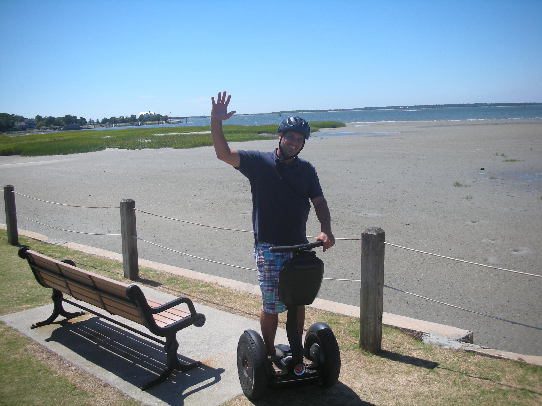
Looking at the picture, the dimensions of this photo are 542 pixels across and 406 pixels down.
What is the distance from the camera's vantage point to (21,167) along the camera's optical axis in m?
24.8

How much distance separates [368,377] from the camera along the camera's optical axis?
3402mm

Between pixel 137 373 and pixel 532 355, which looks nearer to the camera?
pixel 137 373

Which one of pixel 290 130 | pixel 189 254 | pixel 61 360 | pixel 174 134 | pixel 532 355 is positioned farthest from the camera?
pixel 174 134

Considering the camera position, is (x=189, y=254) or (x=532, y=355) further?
(x=189, y=254)

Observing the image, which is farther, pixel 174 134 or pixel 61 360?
pixel 174 134

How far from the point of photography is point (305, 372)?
2.99 m

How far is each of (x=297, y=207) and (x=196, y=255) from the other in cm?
496

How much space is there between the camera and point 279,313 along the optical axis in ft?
10.2

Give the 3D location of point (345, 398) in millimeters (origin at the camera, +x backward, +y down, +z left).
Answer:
(-3094, 1389, -531)

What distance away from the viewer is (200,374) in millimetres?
3490

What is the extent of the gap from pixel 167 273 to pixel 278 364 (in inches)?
142

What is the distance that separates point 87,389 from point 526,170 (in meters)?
17.9

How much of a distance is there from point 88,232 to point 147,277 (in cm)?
414

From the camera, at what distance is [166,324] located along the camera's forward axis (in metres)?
3.42

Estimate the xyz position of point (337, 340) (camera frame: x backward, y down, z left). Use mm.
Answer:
(-4094, 1294, -624)

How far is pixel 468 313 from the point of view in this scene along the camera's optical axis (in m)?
5.38

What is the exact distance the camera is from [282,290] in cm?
281

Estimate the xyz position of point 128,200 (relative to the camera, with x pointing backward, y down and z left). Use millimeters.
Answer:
(-6113, -41, 2002)

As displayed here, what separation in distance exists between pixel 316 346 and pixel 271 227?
0.92m

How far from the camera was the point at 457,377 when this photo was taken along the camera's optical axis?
3371 millimetres

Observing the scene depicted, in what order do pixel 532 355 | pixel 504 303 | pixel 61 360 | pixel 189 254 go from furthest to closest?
pixel 189 254
pixel 504 303
pixel 532 355
pixel 61 360

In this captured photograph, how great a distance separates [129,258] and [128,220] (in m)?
0.54
